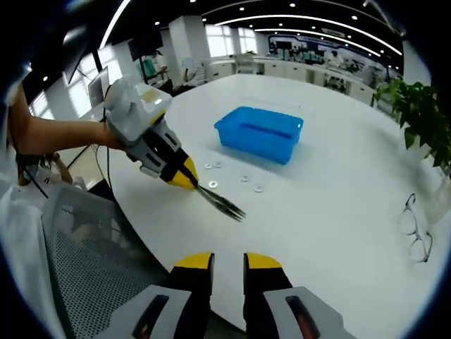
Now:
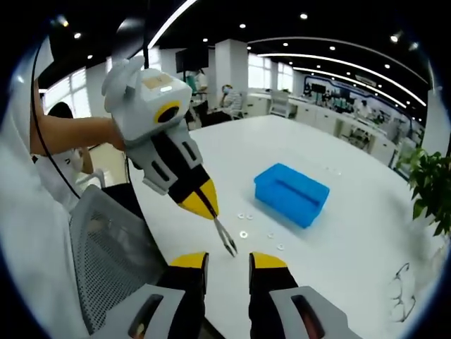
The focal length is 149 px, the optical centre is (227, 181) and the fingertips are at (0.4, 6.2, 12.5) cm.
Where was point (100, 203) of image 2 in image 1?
[68, 195]
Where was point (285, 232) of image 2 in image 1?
[261, 172]
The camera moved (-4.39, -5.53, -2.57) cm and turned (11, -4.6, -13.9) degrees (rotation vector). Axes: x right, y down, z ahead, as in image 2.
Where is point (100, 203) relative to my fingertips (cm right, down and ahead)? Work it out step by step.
Same point in image 1: (68, 195)
Lens distortion: too large to triangulate
Depth by eye ≈ 20.3 cm
Right of the camera ≈ -23.8 cm
Down from the camera ≈ 4.2 cm
Offset = (right, down, depth) − fingertips = (-23.8, 4.2, 20.3) − (0.4, 6.2, 12.5) = (-24.2, -2.0, 7.8) cm
Between the fingers? no
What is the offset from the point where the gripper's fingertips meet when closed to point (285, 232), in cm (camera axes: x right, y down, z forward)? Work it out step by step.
Same point in image 1: (261, 172)
Lens distortion: too large to triangulate
Depth by eye ≈ 28.4 cm
Right of the camera ≈ 12.3 cm
Down from the camera ≈ 10.6 cm
Offset = (right, down, depth) − fingertips = (12.3, 10.6, 28.4) − (0.4, 6.2, 12.5) = (11.9, 4.4, 15.9) cm
Between the fingers? no
